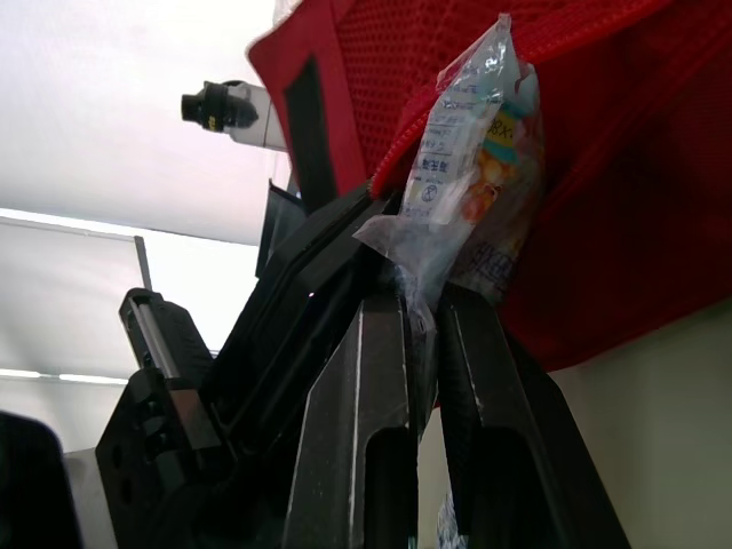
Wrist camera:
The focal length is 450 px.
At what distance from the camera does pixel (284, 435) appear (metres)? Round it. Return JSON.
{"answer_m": 0.10}
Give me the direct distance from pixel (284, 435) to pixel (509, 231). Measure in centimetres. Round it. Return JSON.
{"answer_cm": 7}
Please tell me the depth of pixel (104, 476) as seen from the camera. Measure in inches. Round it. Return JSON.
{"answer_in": 4}
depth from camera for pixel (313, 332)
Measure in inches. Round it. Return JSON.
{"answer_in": 4}
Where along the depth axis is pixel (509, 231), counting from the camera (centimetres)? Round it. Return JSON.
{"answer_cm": 9}
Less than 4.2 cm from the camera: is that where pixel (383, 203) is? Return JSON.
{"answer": false}
